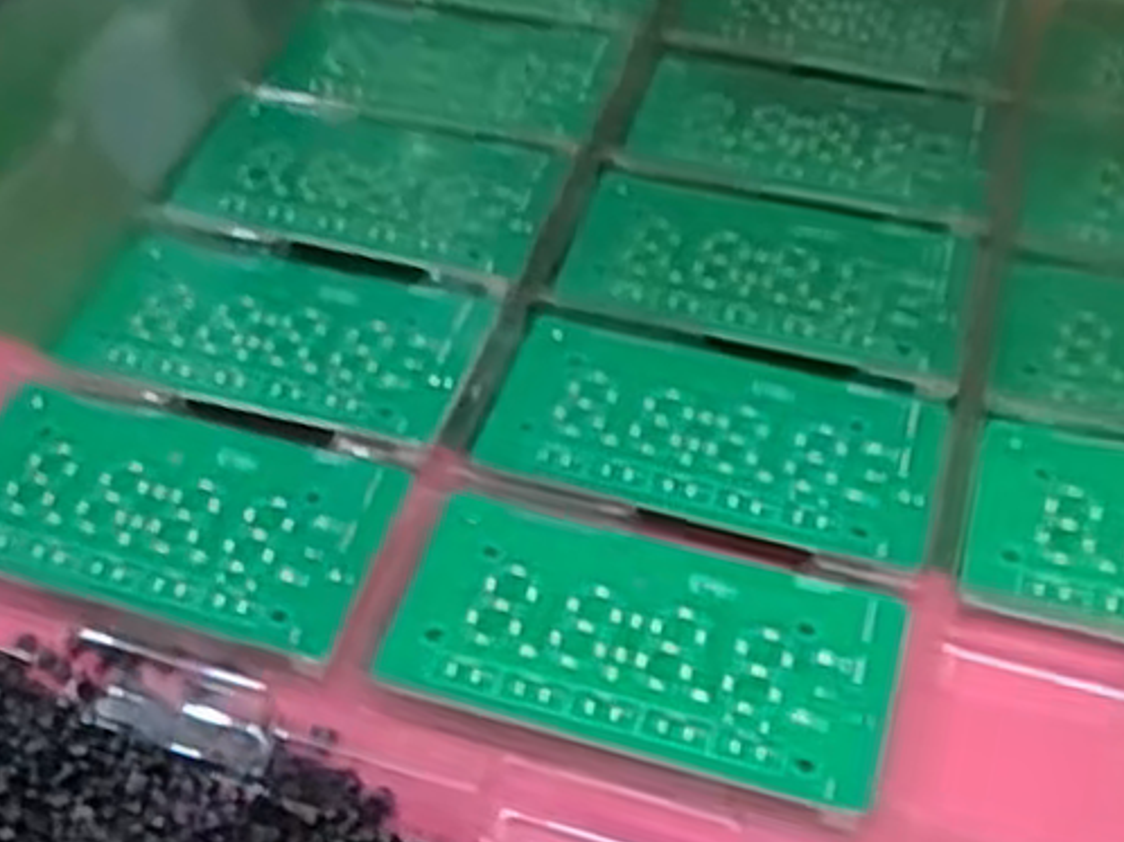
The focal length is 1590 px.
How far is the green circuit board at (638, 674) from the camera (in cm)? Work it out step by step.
Edges: (399, 598), (891, 719)
Physical span ≈ 11.1 cm
Span in the image = √((891 - 399)² + (719 - 598)²) = 507 px
Distance from the camera = focal length × physical span / span in the image = 1590 × 11.1 / 507 = 34.8 cm
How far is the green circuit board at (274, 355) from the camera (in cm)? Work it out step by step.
Edges: (85, 298), (466, 380)
Physical span ≈ 10.3 cm
Span in the image = √((466 - 85)² + (380 - 298)²) = 390 px
Distance from the camera = focal length × physical span / span in the image = 1590 × 10.3 / 390 = 42.0 cm
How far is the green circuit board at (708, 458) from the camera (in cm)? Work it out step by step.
Edges: (500, 386), (937, 486)
Physical span ≈ 11.0 cm
Span in the image = √((937 - 500)² + (486 - 386)²) = 448 px
Distance from the camera = focal length × physical span / span in the image = 1590 × 11.0 / 448 = 39.0 cm
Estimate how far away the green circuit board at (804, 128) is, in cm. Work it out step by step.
Edges: (635, 110), (985, 167)
Physical span ≈ 10.7 cm
Span in the image = √((985 - 635)² + (167 - 110)²) = 355 px
Distance from the camera = focal length × physical span / span in the image = 1590 × 10.7 / 355 = 47.9 cm
